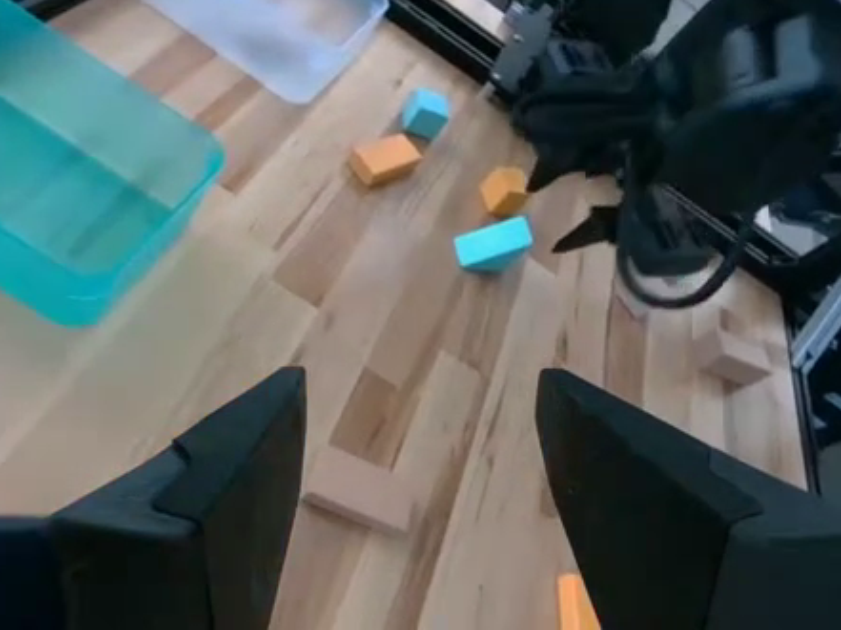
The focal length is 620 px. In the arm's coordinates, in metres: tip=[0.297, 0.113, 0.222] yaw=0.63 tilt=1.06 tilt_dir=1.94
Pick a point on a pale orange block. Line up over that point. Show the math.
Pale orange block: pixel (353, 487)
Spot straight below the gripper: (183, 620)
Error right in the image ≈ 0.080 m
Error up in the image ≈ 0.072 m
Image right, in the arm's axes = (cos(yaw), sin(yaw)) = (cos(0.63), sin(0.63)) = (0.808, 0.589)
Image up, in the arm's axes = (-sin(yaw), cos(yaw)) = (-0.589, 0.808)
Move = error right × image right + error up × image up = 0.080 × (0.808, 0.589) + 0.072 × (-0.589, 0.808) = (0.022, 0.105) m
Target = tip + move = (0.297, 0.113) + (0.022, 0.105) = (0.319, 0.218) m
Distance to move = √(0.022² + 0.105²) = 0.107 m
Lined up before moving (within 0.02 m)? 0.107 ≥ 0.02, so no
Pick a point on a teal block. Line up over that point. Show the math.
Teal block: pixel (489, 247)
Spot straight below the gripper: (183, 620)
Error right in the image ≈ 0.182 m
Error up in the image ≈ 0.275 m
Image right, in the arm's axes = (cos(yaw), sin(yaw)) = (cos(0.63), sin(0.63)) = (0.808, 0.589)
Image up, in the arm's axes = (-sin(yaw), cos(yaw)) = (-0.589, 0.808)
Move = error right × image right + error up × image up = 0.182 × (0.808, 0.589) + 0.275 × (-0.589, 0.808) = (-0.015, 0.329) m
Target = tip + move = (0.297, 0.113) + (-0.015, 0.329) = (0.282, 0.442) m
Distance to move = √((-0.015)² + 0.329²) = 0.329 m
Lined up before moving (within 0.02 m)? 0.329 ≥ 0.02, so no
